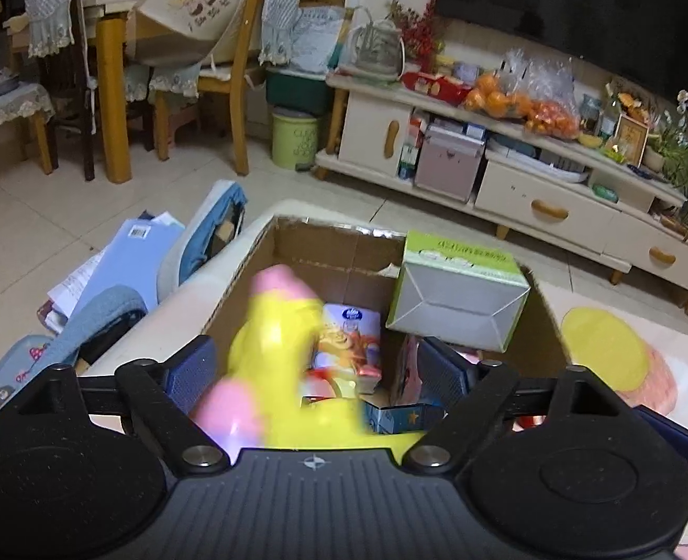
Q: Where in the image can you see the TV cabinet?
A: (x=537, y=209)
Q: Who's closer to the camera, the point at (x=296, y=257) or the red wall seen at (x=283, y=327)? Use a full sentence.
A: I can't see the red wall here.
